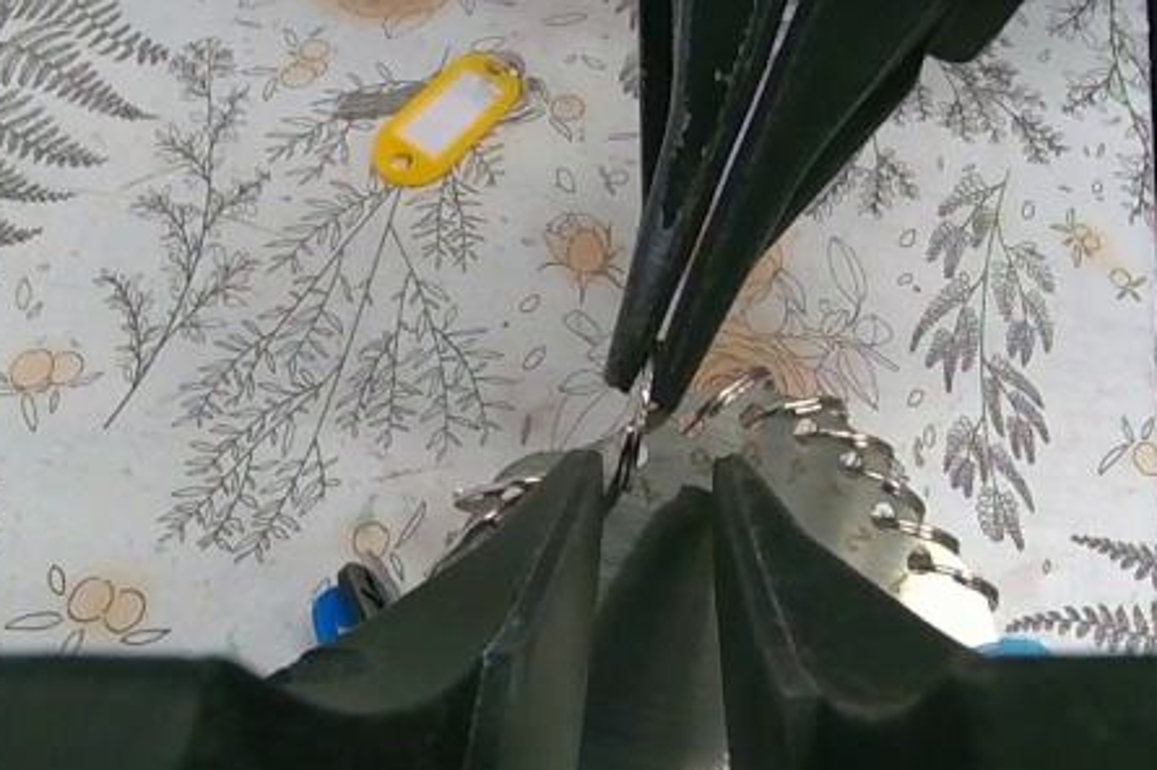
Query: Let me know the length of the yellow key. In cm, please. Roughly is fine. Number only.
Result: 5
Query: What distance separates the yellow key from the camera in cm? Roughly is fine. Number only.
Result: 28
